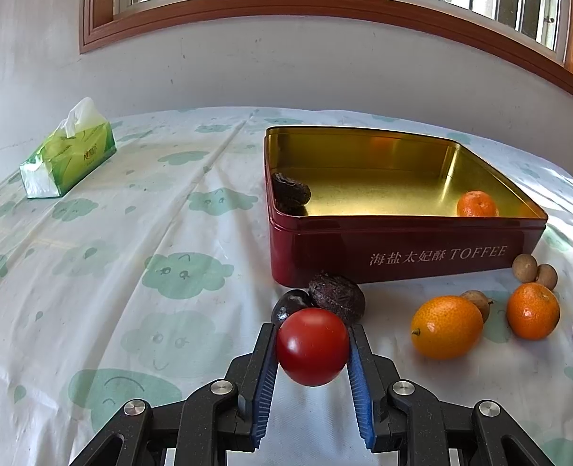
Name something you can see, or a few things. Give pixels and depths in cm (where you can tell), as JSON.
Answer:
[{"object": "green tissue pack", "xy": [68, 156]}, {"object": "red toffee tin", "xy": [404, 248], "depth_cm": 16.8}, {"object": "red tomato", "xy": [312, 345], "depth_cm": 9.9}, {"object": "dark plum", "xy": [289, 305]}]

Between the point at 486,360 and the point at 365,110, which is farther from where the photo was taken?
the point at 365,110

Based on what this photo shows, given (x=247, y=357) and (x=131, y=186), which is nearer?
(x=247, y=357)

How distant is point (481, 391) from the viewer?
0.114 metres

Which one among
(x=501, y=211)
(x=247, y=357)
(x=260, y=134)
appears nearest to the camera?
(x=247, y=357)

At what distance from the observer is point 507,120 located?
1.885 feet

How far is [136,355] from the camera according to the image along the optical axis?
0.136 meters

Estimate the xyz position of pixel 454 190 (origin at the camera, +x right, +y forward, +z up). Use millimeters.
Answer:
(198, 303, 54)

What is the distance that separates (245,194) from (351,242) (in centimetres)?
14.2

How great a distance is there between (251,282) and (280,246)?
3.5 centimetres

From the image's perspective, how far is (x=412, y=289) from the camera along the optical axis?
7.00 inches

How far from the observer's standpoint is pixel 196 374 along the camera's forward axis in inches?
5.14

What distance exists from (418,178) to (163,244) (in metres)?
0.283

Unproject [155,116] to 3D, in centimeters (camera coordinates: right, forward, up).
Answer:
(-28.0, 54.0, 25.0)

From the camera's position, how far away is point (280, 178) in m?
0.231

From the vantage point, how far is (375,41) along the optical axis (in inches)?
21.44

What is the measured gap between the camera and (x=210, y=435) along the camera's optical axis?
2.11 inches

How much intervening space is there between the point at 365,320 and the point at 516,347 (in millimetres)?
107
